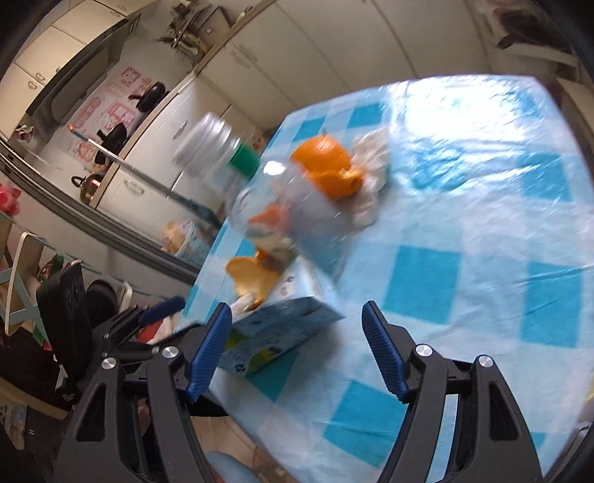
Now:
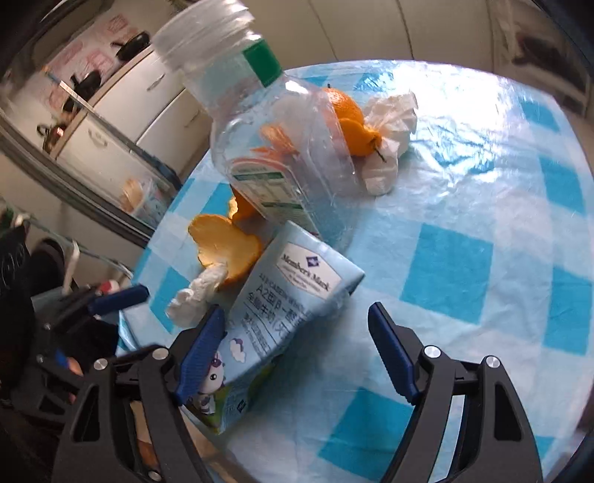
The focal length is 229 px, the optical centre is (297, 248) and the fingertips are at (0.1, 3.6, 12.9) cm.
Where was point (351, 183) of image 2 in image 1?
[335, 224]
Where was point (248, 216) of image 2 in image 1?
[267, 257]
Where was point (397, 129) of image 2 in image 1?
[375, 165]
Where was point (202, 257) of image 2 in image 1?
[238, 289]
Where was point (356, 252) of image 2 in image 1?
[347, 275]
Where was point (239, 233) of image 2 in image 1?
[263, 269]
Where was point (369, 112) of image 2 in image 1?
[355, 151]
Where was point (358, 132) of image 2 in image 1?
[338, 180]
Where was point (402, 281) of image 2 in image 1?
[382, 294]
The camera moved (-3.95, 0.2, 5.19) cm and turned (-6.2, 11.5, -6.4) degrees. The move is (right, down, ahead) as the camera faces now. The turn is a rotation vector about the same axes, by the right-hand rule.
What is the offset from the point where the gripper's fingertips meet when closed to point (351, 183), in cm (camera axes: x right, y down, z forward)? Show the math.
In image 1: (335, 224)
Lens distortion: small
Without the rotation = (335, 224) rotated by (6.2, -11.5, 6.4) degrees = (293, 201)
Shift in x = 293 - 351 = -58 px
Pixels from centre = 293 - 297 = -4 px
Depth = (focal length · move right - pixels from centre · move ahead) / shift = (229 · (-3.95) - (-4) · 5.19) / (-58) = (-904.55 - (-20.76)) / (-58) = -883.79 / (-58) = 15.2 cm
Right of the camera ≈ 3.8 cm
Down from the camera ≈ -4.5 cm
From the fingertips = (right, down, depth) - fingertips = (3.8, -4.5, 15.2) - (0.1, 3.6, 12.9) = (3.7, -8.1, 2.3) cm
Between the fingers? no
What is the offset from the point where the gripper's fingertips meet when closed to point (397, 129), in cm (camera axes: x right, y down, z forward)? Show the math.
In image 1: (375, 165)
Lens distortion: too large to triangulate
Depth ≈ 15.9 cm
Right of the camera ≈ 8.4 cm
Down from the camera ≈ -10.0 cm
From the fingertips = (right, down, depth) - fingertips = (8.4, -10.0, 15.9) - (0.1, 3.6, 12.9) = (8.3, -13.6, 3.0) cm
Between the fingers? no
